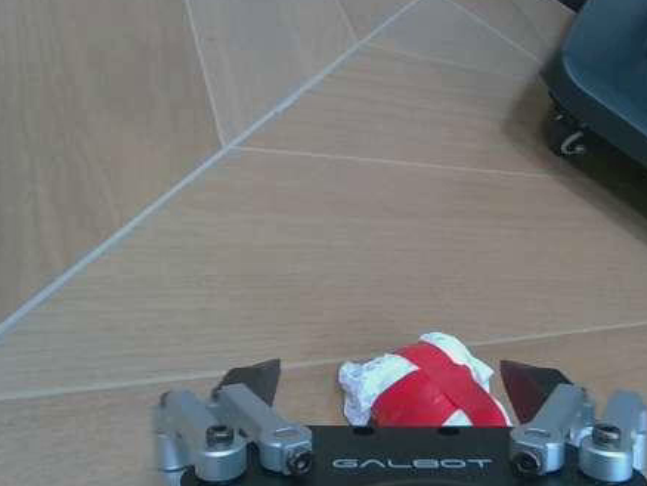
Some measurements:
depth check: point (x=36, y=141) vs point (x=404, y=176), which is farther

Point (x=404, y=176).

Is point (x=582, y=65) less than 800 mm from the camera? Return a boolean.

True

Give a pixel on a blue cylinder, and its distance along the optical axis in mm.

Not in frame.

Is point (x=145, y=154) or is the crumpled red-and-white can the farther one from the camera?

Point (x=145, y=154).

